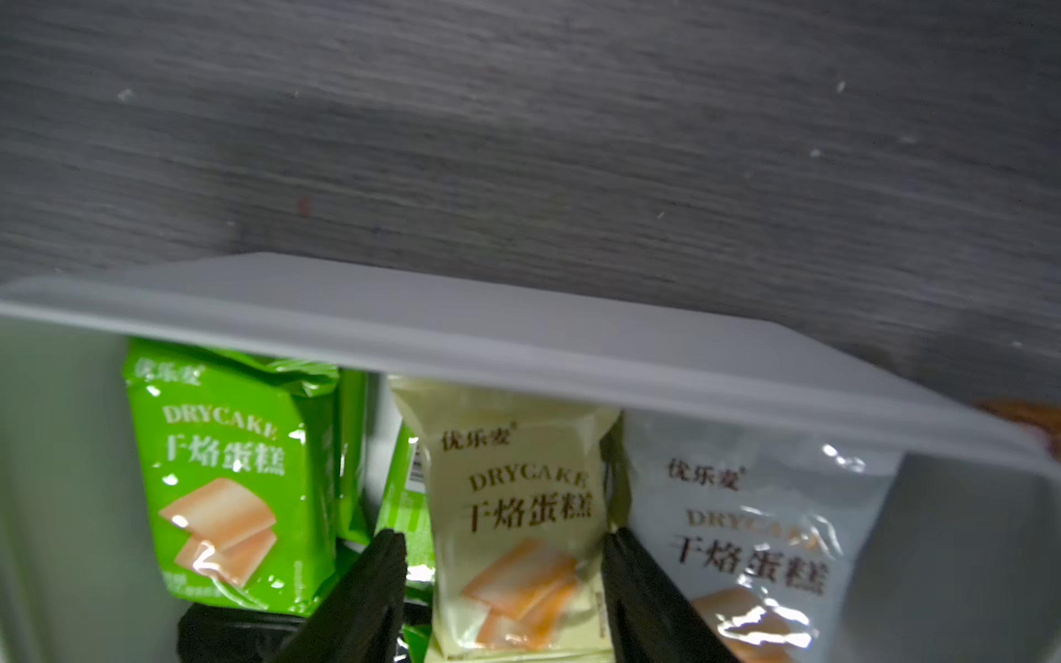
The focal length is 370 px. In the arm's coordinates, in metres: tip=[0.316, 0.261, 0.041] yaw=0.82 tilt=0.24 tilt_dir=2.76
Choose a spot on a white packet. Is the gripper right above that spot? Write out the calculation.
White packet: pixel (758, 545)
Going straight down, the gripper lands at: (518, 545)
Offset right in the image: about 0.055 m
Offset up in the image: about 0.010 m
Image right, in the arm's axes = (cos(yaw), sin(yaw)) = (cos(0.82), sin(0.82)) = (0.682, 0.731)
Image up, in the arm's axes = (-sin(yaw), cos(yaw)) = (-0.731, 0.682)
Move = offset right * image right + offset up * image up = 0.055 * (0.682, 0.731) + 0.010 * (-0.731, 0.682) = (0.030, 0.047) m
New position = tip + move = (0.316, 0.261) + (0.030, 0.047) = (0.346, 0.308) m
Length of the move = sqrt(0.030^2 + 0.047^2) = 0.056 m
Lined up (within 0.02 m)? 0.056 >= 0.02, so no
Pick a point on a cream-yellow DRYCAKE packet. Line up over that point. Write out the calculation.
Cream-yellow DRYCAKE packet: pixel (516, 505)
Going straight down, the gripper lands at: (518, 545)
Offset right in the image: about 0.001 m
Offset up in the image: about 0.022 m
Image right, in the arm's axes = (cos(yaw), sin(yaw)) = (cos(0.82), sin(0.82)) = (0.682, 0.731)
Image up, in the arm's axes = (-sin(yaw), cos(yaw)) = (-0.731, 0.682)
Move = offset right * image right + offset up * image up = 0.001 * (0.682, 0.731) + 0.022 * (-0.731, 0.682) = (-0.015, 0.016) m
New position = tip + move = (0.316, 0.261) + (-0.015, 0.016) = (0.301, 0.277) m
Length of the move = sqrt((-0.015)^2 + 0.016^2) = 0.022 m
Lined up to begin with (within 0.02 m)? 0.022 >= 0.02, so no
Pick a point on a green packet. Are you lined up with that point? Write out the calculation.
Green packet: pixel (230, 476)
Going straight down, the gripper lands at: (518, 545)
Offset right in the image: about -0.069 m
Offset up in the image: about 0.019 m
Image right, in the arm's axes = (cos(yaw), sin(yaw)) = (cos(0.82), sin(0.82)) = (0.682, 0.731)
Image up, in the arm's axes = (-sin(yaw), cos(yaw)) = (-0.731, 0.682)
Move = offset right * image right + offset up * image up = -0.069 * (0.682, 0.731) + 0.019 * (-0.731, 0.682) = (-0.061, -0.037) m
New position = tip + move = (0.316, 0.261) + (-0.061, -0.037) = (0.255, 0.224) m
Length of the move = sqrt((-0.061)^2 + (-0.037)^2) = 0.071 m
Lined up (within 0.02 m)? 0.071 >= 0.02, so no
